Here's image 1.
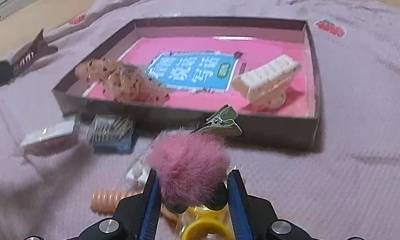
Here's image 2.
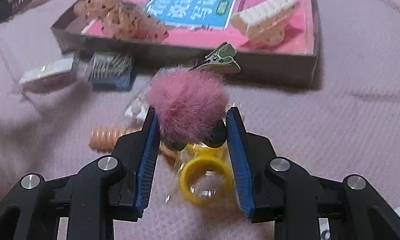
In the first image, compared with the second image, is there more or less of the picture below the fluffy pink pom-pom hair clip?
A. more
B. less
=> B
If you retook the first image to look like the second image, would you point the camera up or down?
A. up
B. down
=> B
